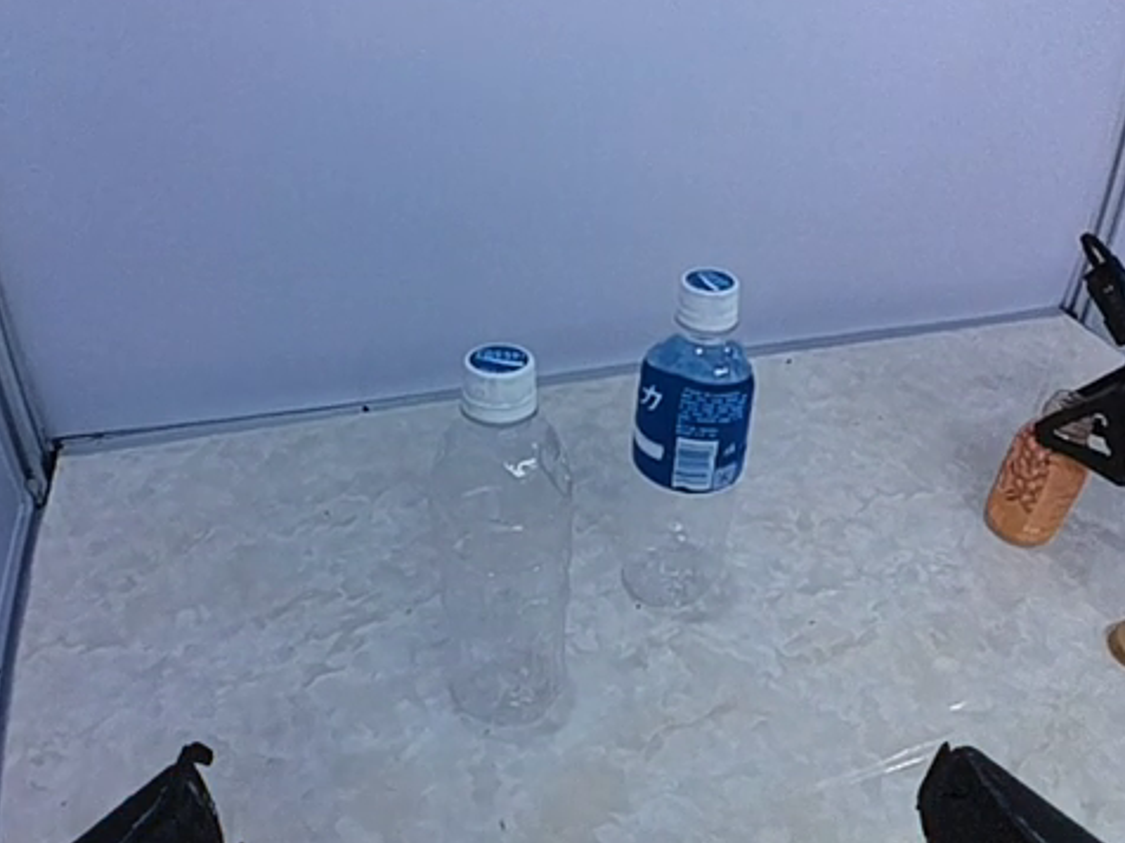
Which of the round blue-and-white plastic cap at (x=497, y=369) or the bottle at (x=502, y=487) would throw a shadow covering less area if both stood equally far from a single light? the round blue-and-white plastic cap
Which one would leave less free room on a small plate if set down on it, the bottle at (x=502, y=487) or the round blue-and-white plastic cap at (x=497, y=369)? the bottle
